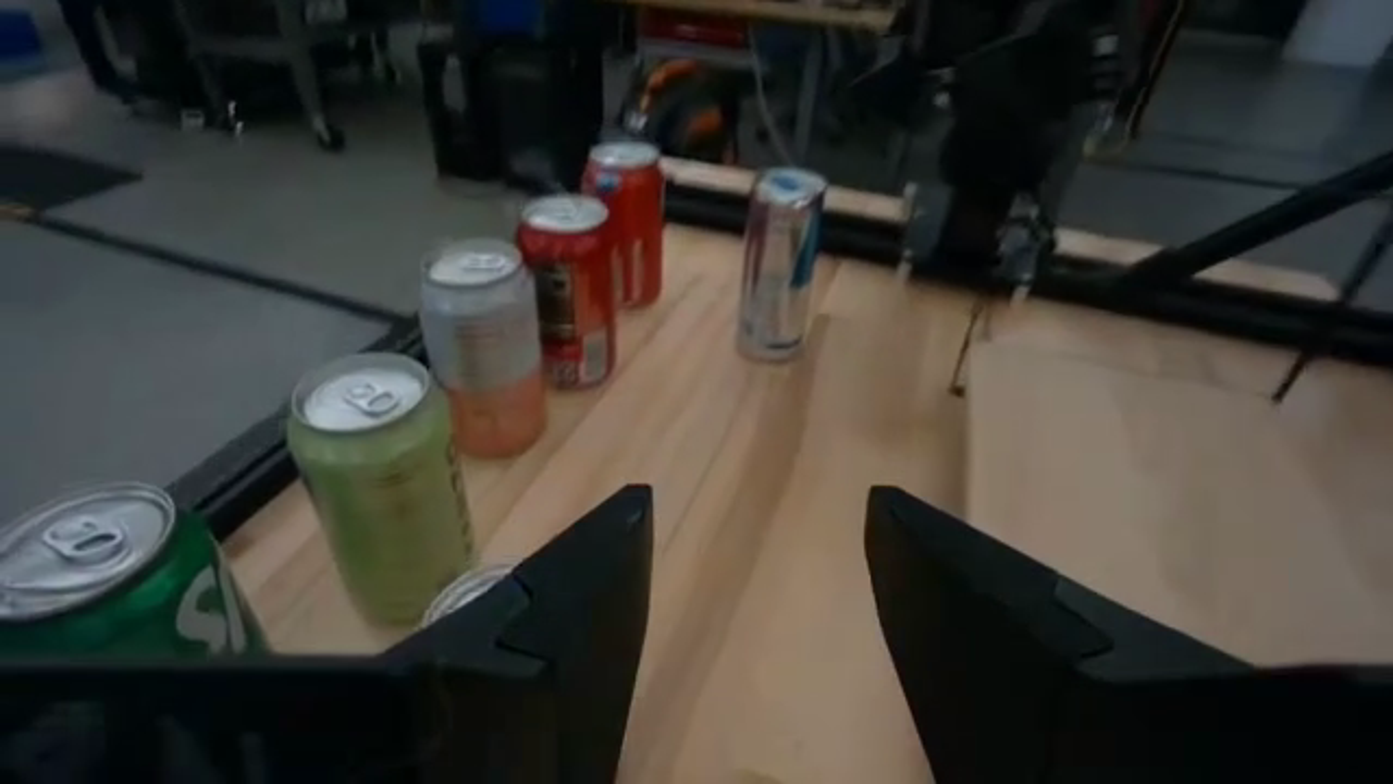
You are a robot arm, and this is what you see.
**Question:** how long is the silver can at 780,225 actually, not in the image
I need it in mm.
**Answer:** around 142 mm

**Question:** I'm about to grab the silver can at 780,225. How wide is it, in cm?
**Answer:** around 4.8 cm

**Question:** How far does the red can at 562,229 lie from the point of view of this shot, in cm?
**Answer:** around 43.7 cm

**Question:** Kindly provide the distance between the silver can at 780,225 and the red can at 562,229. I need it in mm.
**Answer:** around 148 mm

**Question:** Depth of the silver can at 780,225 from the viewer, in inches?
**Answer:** around 19.0 in

